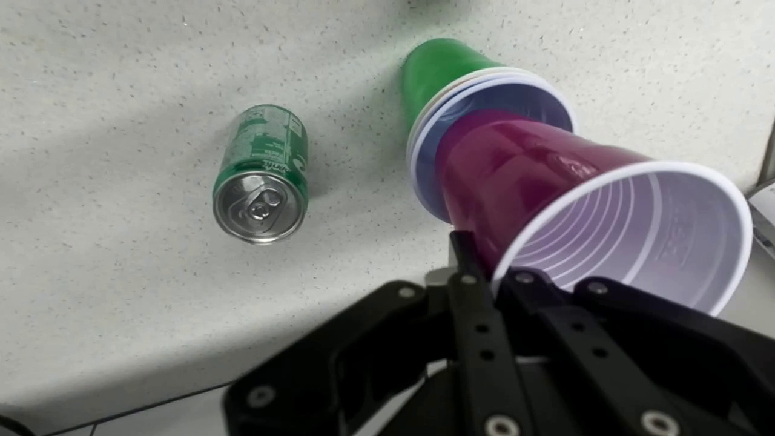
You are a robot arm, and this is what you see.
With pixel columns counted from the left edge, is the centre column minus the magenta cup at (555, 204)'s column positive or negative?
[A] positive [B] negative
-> B
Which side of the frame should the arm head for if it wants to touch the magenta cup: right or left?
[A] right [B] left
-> A
